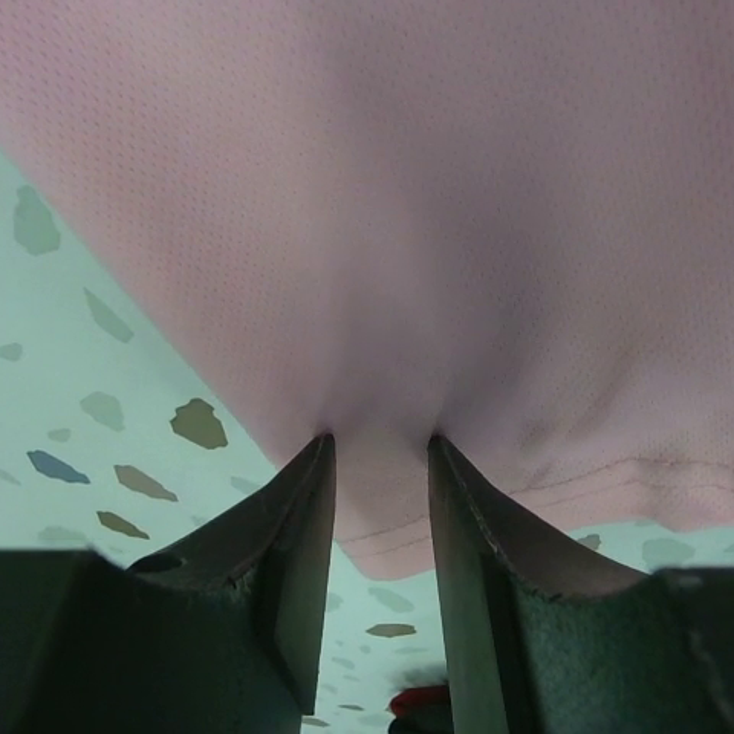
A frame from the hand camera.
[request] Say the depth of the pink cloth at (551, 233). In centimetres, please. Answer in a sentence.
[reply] The camera is 10.6 centimeters from the pink cloth.
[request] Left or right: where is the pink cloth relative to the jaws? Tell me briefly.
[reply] Easy: right.
